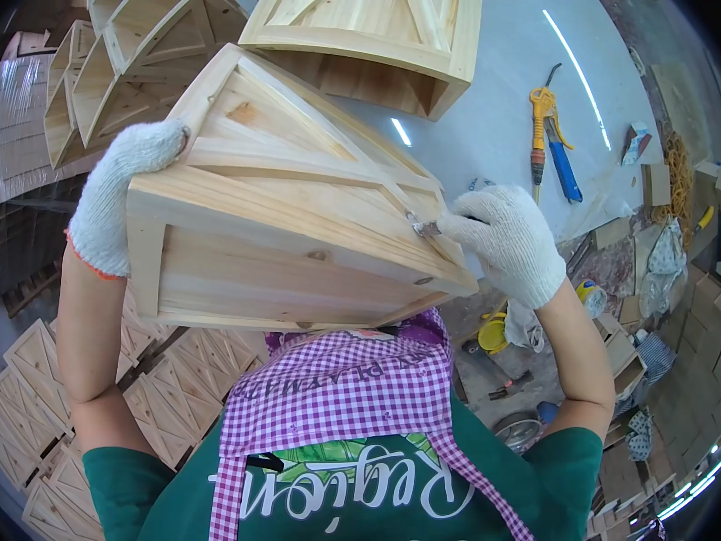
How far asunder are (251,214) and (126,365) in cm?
112.3

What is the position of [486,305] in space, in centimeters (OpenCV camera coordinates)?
(27.4, 7.5, 55.2)

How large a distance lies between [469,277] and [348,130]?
0.23 m

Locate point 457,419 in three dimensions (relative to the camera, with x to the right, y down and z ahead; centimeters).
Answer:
(9.7, 14.5, 23.2)

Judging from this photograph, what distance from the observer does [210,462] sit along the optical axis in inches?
6.41

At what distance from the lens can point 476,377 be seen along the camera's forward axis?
64.1 centimetres

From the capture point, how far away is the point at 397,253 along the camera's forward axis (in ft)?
0.76

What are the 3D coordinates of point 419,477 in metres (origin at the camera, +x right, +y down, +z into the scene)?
(0.048, 0.159, 0.167)

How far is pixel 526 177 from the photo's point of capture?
425mm

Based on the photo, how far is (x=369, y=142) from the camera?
1.059 feet

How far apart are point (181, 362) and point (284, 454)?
1155 millimetres

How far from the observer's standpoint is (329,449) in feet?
0.60

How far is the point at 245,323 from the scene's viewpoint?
0.32 m

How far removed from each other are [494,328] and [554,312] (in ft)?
1.21

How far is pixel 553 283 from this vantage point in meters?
0.23

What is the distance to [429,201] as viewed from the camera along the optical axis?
0.36 metres
